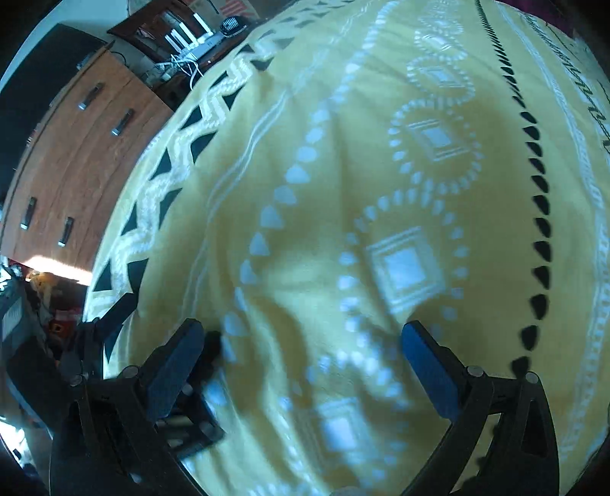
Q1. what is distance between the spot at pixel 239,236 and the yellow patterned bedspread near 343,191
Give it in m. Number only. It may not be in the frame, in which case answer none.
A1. 0.087

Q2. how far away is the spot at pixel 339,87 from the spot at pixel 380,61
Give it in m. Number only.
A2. 0.075

